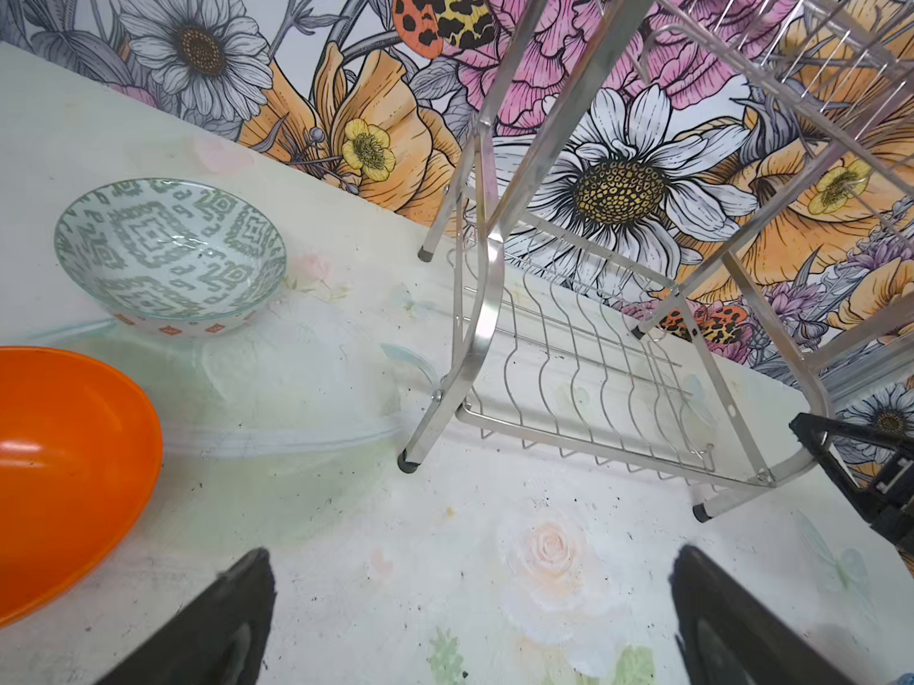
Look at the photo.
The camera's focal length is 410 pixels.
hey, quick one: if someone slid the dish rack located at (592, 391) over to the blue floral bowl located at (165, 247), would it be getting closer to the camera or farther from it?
closer

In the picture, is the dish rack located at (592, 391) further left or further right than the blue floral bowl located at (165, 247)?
right

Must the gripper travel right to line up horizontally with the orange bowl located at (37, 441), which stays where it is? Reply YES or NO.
NO

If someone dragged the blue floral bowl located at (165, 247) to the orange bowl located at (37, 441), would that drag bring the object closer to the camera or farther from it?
closer

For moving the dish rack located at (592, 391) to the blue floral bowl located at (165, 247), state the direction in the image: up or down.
up

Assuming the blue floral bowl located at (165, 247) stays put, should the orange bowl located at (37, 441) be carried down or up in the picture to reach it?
up

